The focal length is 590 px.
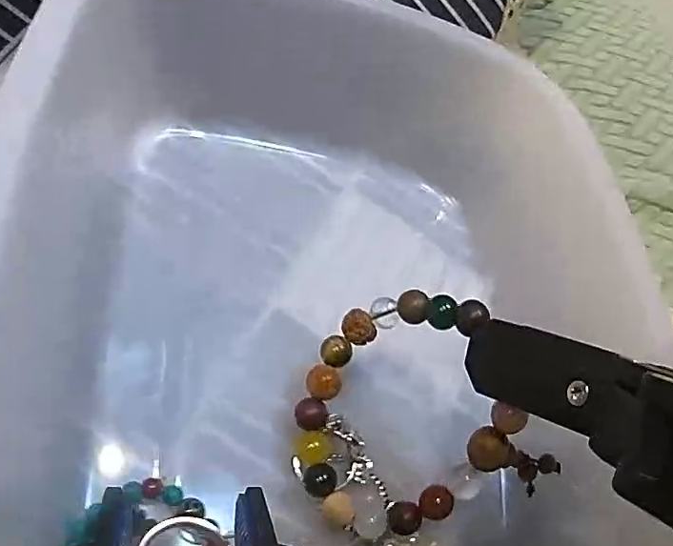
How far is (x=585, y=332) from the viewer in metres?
0.20

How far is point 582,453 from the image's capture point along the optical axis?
0.19 m

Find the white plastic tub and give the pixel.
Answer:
(71, 129)

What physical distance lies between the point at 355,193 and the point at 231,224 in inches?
2.39

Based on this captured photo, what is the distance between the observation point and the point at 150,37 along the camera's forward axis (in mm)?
198

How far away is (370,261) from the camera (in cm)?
23.3

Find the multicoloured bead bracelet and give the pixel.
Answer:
[403,422]

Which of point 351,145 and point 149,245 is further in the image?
point 351,145

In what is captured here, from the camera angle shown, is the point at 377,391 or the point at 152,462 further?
the point at 377,391

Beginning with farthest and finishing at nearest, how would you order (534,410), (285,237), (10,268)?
(285,237), (534,410), (10,268)

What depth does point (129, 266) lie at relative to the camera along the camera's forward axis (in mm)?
190

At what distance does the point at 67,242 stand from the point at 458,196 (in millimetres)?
179

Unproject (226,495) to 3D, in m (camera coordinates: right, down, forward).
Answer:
(-0.030, 0.064, 0.160)

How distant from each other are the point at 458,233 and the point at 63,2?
18.5cm

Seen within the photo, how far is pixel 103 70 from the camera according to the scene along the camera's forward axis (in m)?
0.18

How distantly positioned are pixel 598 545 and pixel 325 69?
20.2 centimetres

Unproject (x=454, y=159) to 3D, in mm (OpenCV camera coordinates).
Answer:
(55, -52, 263)

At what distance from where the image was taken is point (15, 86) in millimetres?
129

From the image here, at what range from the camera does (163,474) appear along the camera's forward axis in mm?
156
